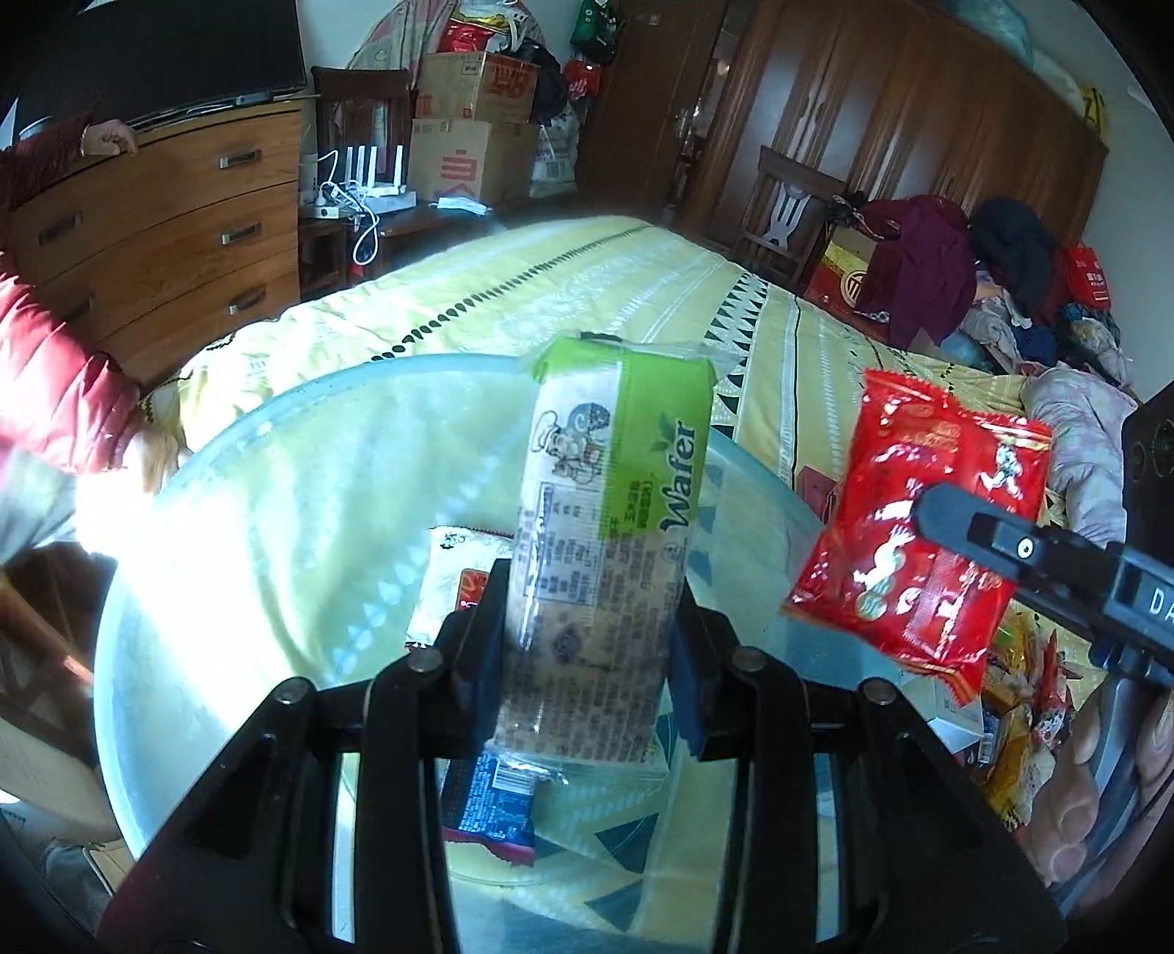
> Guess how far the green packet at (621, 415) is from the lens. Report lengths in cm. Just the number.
9.4
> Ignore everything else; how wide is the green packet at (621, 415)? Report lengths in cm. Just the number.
3.7
